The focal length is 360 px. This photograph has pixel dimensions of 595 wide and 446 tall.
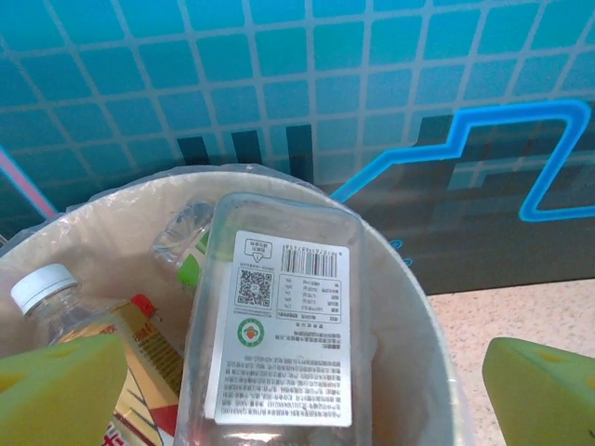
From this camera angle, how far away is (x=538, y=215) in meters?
0.389

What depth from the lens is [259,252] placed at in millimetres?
177

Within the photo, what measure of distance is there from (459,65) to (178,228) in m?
0.230

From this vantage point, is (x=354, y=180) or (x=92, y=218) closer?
(x=92, y=218)

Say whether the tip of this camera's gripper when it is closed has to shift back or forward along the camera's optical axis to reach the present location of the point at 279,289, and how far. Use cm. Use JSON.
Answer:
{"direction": "forward", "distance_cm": 7.8}

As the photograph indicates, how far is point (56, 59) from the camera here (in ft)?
0.753

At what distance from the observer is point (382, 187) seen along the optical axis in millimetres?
342

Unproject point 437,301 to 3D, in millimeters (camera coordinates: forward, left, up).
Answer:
(497, -193, -109)

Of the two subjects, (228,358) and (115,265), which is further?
(115,265)

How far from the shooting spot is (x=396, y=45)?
0.242 meters

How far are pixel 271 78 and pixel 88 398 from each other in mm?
224

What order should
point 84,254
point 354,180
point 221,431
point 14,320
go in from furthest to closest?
point 354,180 → point 84,254 → point 14,320 → point 221,431

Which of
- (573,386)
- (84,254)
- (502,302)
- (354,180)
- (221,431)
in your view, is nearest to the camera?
(573,386)

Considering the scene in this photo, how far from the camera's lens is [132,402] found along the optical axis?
180mm

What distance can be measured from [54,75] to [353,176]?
0.778ft

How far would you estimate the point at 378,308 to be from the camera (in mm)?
214

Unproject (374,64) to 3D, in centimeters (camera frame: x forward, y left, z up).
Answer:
(25.0, -5.3, 11.0)

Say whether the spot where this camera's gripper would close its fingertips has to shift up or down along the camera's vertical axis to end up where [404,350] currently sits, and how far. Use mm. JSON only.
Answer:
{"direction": "down", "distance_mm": 34}

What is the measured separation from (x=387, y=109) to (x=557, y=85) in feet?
0.425

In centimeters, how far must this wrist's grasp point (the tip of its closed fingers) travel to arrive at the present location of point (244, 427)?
7.5

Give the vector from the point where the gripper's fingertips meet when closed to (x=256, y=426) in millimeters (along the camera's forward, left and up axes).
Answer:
(53, 18, -49)

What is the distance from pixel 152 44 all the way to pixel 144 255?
0.480ft

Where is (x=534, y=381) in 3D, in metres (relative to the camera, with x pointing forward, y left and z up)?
(0.073, -0.048, -0.032)

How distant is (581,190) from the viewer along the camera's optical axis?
1.193 ft

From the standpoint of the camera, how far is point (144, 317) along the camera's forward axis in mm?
223

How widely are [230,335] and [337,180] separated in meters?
0.205

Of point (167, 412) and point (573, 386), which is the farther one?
point (167, 412)
